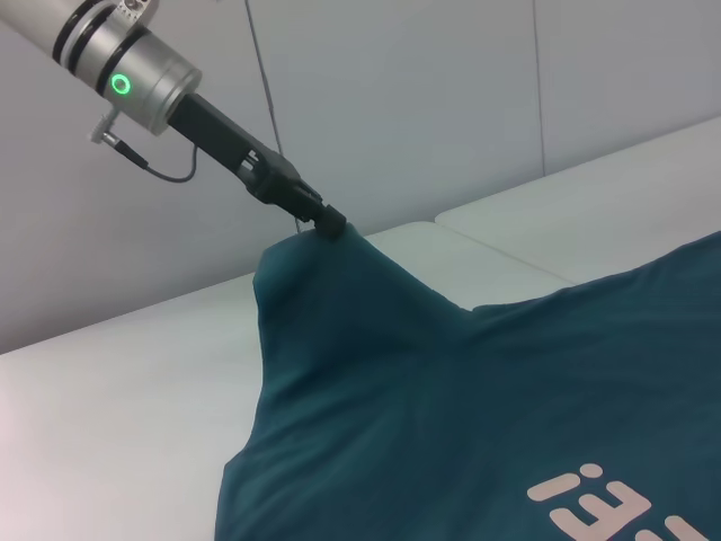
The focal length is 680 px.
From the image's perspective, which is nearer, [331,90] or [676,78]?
[331,90]

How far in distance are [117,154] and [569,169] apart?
0.620m

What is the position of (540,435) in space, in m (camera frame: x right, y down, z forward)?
(0.120, 0.113, 0.474)

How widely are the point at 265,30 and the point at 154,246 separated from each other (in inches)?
11.30

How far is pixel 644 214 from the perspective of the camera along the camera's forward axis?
795mm

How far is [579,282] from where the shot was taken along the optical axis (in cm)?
67.3

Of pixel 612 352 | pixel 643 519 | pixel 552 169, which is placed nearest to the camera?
pixel 643 519

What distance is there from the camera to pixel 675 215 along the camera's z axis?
776mm

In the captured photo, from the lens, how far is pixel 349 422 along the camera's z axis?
525mm

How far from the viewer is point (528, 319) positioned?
61.4 cm

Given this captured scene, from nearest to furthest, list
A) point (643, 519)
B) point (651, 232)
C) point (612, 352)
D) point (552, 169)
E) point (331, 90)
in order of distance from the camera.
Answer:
point (643, 519) < point (612, 352) < point (651, 232) < point (331, 90) < point (552, 169)

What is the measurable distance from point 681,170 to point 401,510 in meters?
0.676

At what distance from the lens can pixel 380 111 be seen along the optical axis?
882 millimetres

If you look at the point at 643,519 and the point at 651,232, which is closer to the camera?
the point at 643,519

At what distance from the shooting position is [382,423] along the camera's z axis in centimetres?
51.8

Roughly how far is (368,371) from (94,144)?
42.3cm

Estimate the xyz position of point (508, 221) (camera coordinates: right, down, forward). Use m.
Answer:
(0.178, -0.064, 0.860)

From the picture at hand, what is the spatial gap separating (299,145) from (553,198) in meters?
0.340

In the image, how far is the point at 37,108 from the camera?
0.734 metres

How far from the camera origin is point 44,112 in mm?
737

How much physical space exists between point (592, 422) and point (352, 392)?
192 millimetres

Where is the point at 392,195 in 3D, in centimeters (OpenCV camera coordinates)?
(3.5, -10.5, 92.9)

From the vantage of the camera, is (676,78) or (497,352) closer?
(497,352)
